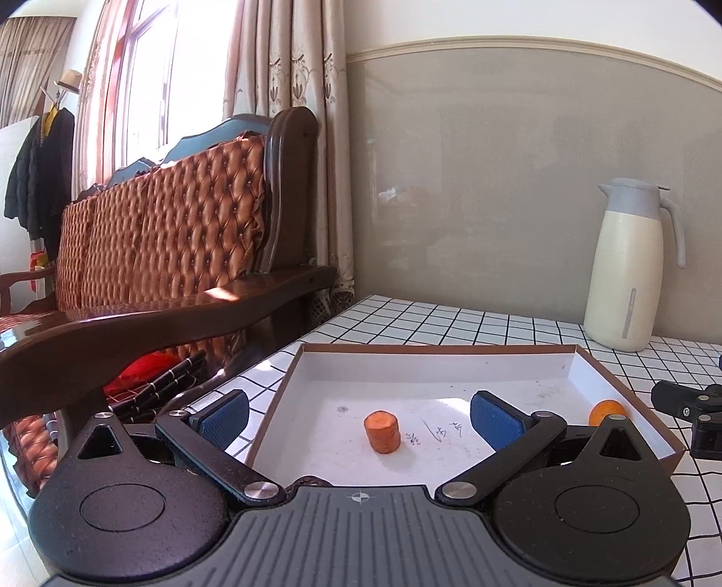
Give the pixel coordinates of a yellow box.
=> I don't see a yellow box.
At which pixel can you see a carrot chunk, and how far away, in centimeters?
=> <382, 430>, 26 cm
